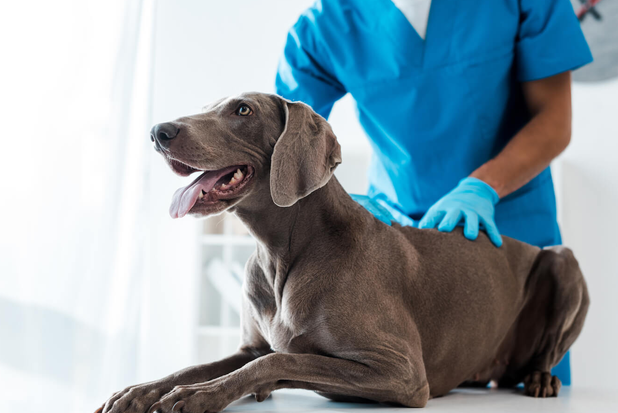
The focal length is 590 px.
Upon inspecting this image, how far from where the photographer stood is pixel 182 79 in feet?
14.0

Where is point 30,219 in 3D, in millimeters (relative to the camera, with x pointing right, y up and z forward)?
(-947, -45, 2037)

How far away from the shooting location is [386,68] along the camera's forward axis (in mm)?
1695

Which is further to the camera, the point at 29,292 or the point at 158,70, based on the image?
the point at 158,70

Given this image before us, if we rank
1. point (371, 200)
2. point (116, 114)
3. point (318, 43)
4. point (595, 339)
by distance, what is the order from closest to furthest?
point (371, 200)
point (318, 43)
point (116, 114)
point (595, 339)

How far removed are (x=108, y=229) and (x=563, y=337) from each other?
206cm

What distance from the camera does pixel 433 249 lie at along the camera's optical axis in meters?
1.28

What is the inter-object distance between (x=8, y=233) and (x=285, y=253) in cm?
117

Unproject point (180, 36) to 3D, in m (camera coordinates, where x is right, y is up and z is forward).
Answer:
(-0.92, 1.22, 4.27)

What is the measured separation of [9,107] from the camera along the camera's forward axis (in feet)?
6.17

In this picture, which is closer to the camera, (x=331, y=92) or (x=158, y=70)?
(x=331, y=92)

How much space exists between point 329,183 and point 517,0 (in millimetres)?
882

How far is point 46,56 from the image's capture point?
2.11 metres

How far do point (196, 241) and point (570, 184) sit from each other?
7.37ft

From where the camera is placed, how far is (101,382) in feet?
9.07

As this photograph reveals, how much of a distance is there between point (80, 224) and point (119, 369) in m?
1.04

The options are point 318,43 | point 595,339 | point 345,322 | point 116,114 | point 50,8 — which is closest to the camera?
point 345,322

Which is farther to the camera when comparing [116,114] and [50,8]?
[116,114]

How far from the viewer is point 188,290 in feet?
13.6

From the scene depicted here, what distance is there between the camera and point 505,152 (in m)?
1.60

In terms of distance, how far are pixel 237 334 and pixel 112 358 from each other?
31.5 inches

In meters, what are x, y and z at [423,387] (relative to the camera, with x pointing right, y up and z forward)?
(0.20, -0.32, 1.04)

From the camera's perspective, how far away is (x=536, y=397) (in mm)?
1286
